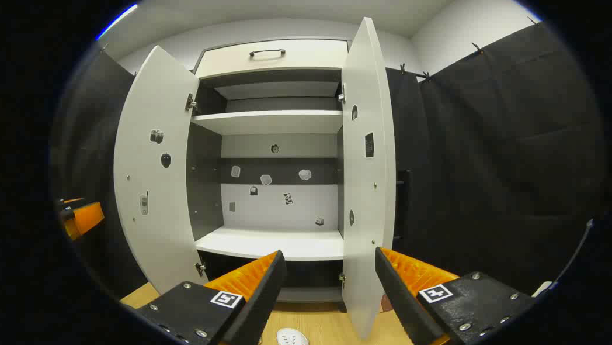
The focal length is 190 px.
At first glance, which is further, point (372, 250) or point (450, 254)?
point (450, 254)

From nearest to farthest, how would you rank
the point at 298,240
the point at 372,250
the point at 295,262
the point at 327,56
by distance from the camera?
the point at 372,250 < the point at 327,56 < the point at 298,240 < the point at 295,262

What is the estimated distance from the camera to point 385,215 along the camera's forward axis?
0.705ft

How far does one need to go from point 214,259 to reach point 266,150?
561 millimetres

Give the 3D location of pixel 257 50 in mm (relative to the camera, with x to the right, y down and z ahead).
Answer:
(-185, -478, 501)

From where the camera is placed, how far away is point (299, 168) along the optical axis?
776 mm

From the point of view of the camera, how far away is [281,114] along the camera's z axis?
51.1cm

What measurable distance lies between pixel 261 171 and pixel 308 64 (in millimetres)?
510

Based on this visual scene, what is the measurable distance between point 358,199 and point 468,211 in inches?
30.47

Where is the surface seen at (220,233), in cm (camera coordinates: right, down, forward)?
(-33.8, 26.8, 63.3)

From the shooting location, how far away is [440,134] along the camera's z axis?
0.835 metres

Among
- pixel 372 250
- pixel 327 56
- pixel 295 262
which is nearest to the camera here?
pixel 372 250

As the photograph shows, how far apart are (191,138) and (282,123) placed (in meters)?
0.320

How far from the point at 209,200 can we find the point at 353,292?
23.85 inches

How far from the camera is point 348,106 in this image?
0.418 metres

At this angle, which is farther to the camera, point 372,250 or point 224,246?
point 224,246

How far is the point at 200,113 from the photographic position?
0.541 m

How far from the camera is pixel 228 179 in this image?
771 mm

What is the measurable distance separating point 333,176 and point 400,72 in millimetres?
915

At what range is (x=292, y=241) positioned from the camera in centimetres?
59.6

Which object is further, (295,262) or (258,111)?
(295,262)

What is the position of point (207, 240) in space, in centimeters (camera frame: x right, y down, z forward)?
(-34.8, 26.9, 54.0)

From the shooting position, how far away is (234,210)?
768 mm
